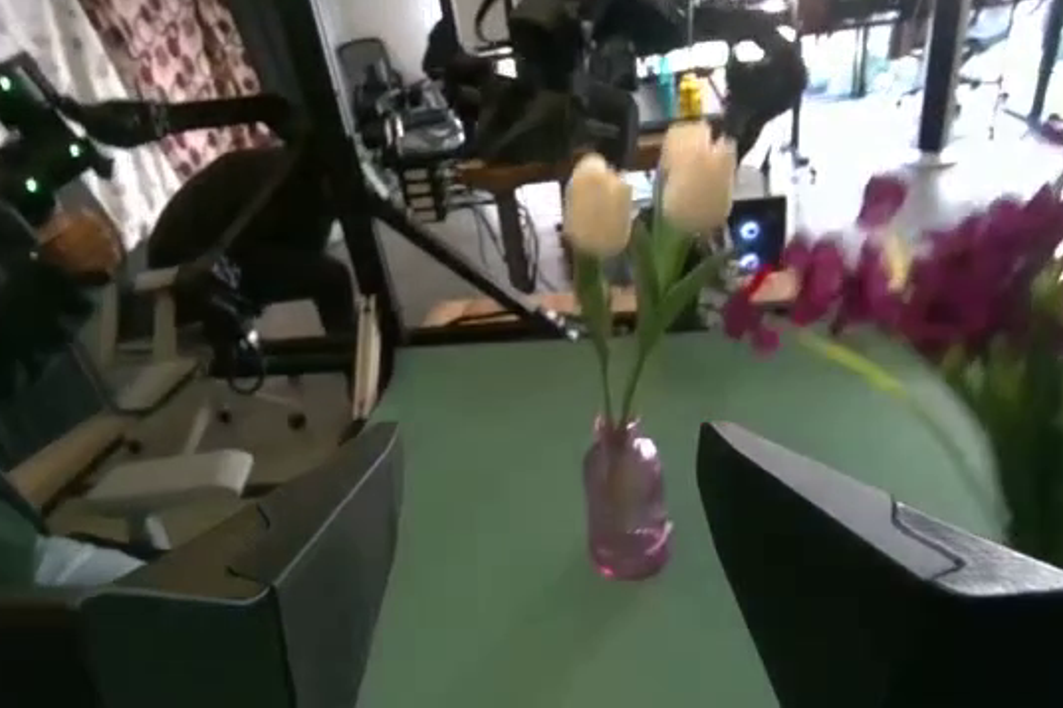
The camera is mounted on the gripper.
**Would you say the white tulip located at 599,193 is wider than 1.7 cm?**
Yes.

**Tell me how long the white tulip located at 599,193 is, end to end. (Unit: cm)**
About 4.9 cm.

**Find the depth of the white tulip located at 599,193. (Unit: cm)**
About 32.4 cm.

